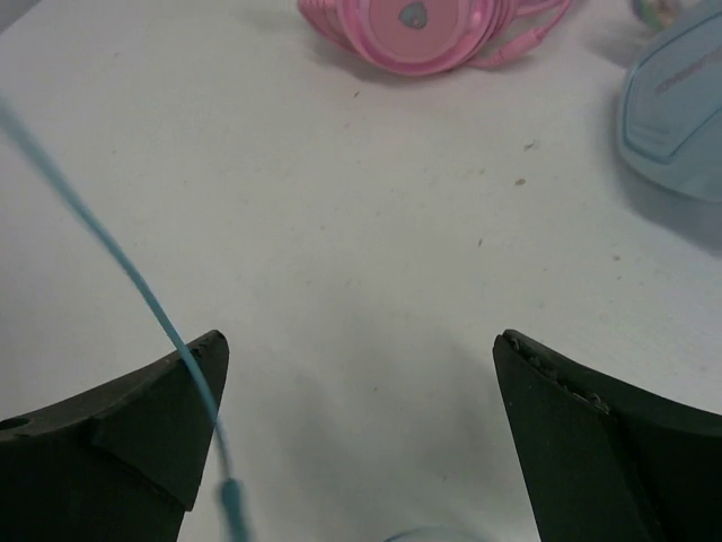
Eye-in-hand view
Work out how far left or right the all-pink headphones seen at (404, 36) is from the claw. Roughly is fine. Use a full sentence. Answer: Relative to the jaws, the side-to-side position of the all-pink headphones seen at (404, 36) is 3 cm to the right.
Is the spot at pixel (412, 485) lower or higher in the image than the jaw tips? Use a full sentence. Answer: The spot at pixel (412, 485) is lower in the image.
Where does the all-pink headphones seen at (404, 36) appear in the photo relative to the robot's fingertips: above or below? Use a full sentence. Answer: The all-pink headphones seen at (404, 36) appears above the robot's fingertips in the photo.
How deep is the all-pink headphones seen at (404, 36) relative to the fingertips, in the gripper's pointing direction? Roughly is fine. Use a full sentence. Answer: Measured along the approach axis, the fingertips are short of the all-pink headphones seen at (404, 36) by 21 cm.
